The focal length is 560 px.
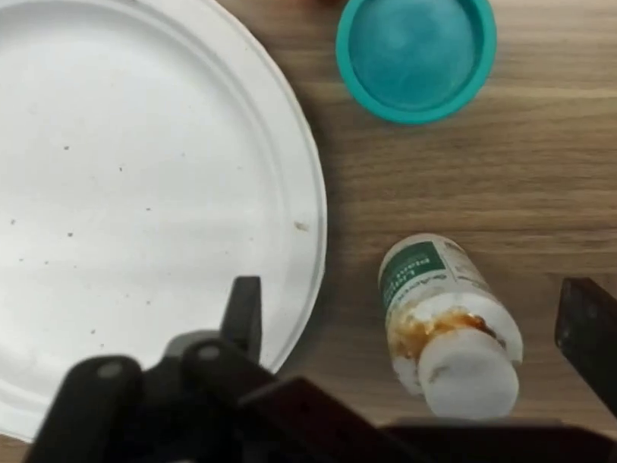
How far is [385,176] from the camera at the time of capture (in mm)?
242

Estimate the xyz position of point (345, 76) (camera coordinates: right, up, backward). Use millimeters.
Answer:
(12, 51, -180)

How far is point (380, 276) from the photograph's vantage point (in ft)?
0.795

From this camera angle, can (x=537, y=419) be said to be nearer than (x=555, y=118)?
No

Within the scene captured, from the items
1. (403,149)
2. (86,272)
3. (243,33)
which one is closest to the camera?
(243,33)

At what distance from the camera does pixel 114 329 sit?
0.266m

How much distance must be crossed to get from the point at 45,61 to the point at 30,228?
0.076m

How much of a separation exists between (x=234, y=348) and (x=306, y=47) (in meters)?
0.154

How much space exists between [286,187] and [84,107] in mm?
96

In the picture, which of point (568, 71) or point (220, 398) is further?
point (568, 71)

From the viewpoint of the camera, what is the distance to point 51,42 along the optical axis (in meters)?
0.230

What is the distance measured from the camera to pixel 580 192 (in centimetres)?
23.8

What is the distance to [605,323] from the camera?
136 mm

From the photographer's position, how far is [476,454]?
90mm

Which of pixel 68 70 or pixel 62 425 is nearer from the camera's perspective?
pixel 62 425

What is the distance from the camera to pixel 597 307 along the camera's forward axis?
0.139 meters

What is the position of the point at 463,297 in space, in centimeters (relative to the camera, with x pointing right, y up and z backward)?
(4.9, -2.1, -17.5)

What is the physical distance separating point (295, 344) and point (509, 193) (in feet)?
0.389

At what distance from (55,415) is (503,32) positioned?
0.211m

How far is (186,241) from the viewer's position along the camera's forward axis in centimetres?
25.3

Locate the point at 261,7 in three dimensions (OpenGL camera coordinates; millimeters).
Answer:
(-20, 93, -229)

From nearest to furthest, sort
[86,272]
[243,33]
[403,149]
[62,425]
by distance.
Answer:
[62,425] → [243,33] → [403,149] → [86,272]

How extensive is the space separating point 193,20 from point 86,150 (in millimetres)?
76
